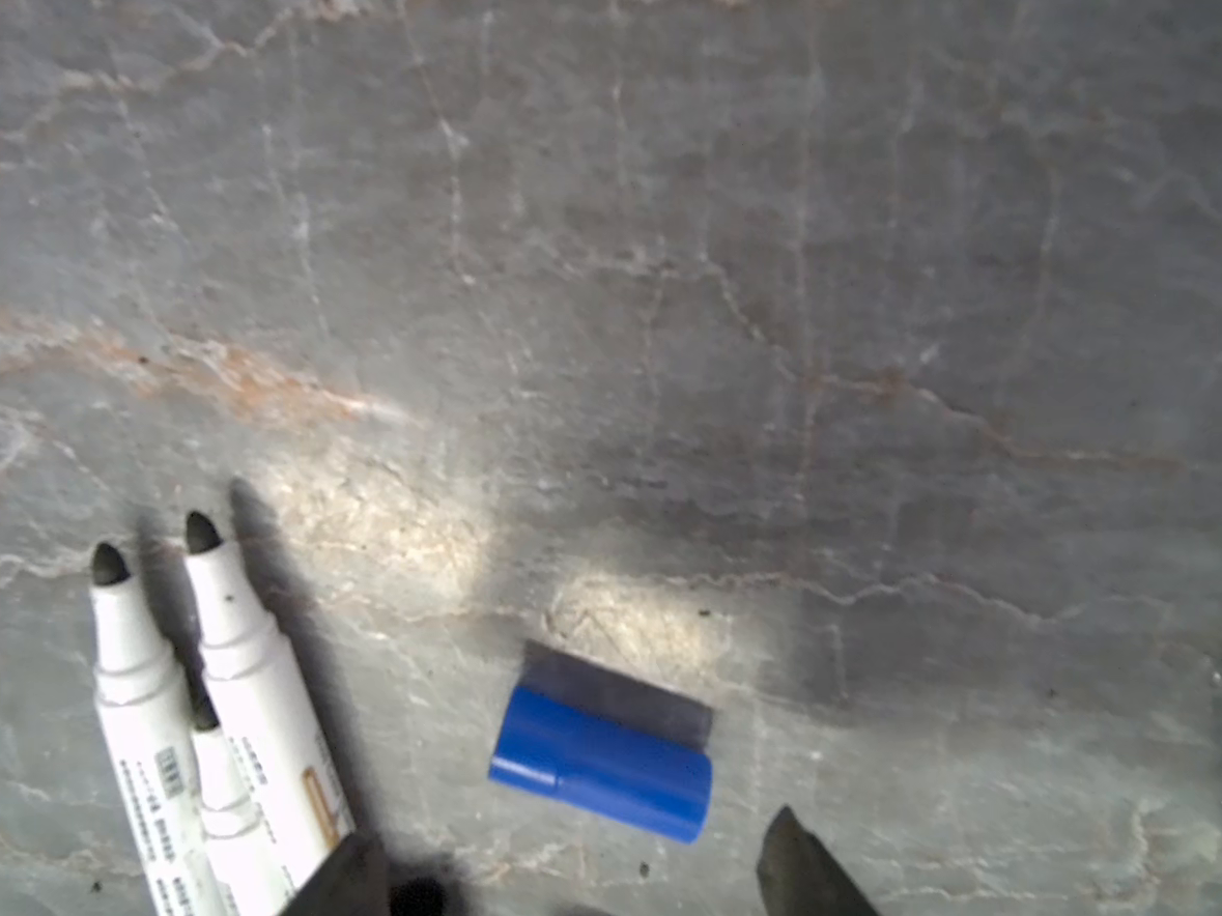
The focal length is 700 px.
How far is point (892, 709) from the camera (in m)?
0.11
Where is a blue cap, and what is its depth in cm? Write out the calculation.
Pixel: (575, 759)
Opposite edges: (501, 731), (709, 799)
Apparent size = √((709 - 501)² + (799 - 731)²) = 219 px
Physical size ≈ 3.5 cm
Depth = focal length × physical size / apparent size = 700 × 3.5 / 219 = 11.2 cm
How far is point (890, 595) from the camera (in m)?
0.10
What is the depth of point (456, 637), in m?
0.12
